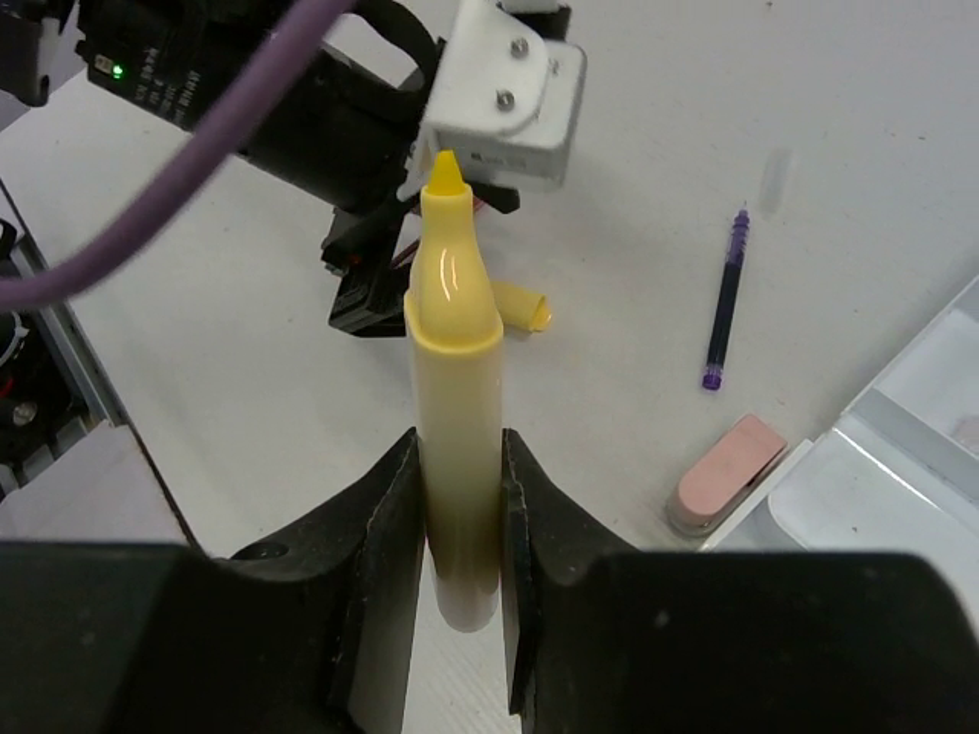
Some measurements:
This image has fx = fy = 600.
The width of the yellow marker near (453, 321) is 1.4 cm.
Of the two, the yellow marker near (453, 321) and the purple pen near (739, 233), the one nearest the camera is the yellow marker.
The yellow marker near (453, 321) and the purple pen near (739, 233) sit about 31.5 cm from each other.
